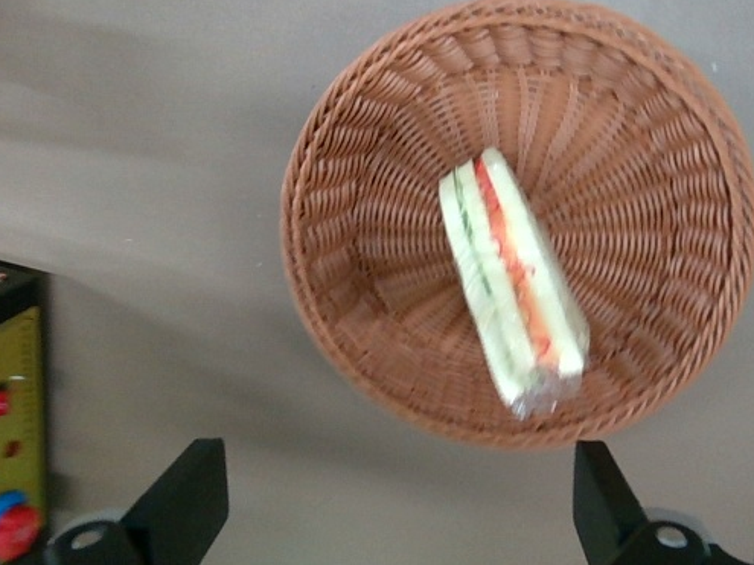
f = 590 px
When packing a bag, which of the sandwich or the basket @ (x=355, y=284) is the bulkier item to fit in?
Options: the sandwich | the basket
the basket
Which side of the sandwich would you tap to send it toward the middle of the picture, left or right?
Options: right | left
right
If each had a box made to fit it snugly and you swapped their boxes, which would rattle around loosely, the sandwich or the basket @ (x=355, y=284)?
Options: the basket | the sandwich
the sandwich
